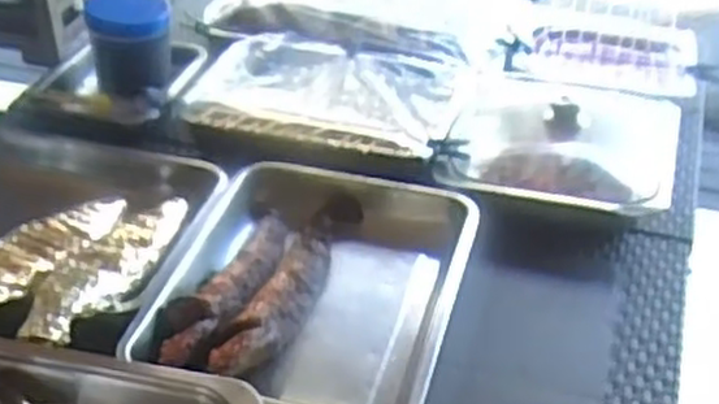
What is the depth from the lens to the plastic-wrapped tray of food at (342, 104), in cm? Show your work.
Edge pixels: (200, 76), (454, 119)
Actual size across the view ~ 35.1 cm
Size in pixels = sqrt((454 - 200)**2 + (119 - 76)**2) = 258 px
Focal length ~ 940 px
Depth = focal length * actual size / size in pixels = 940 * 35.1 / 258 = 127.9 cm
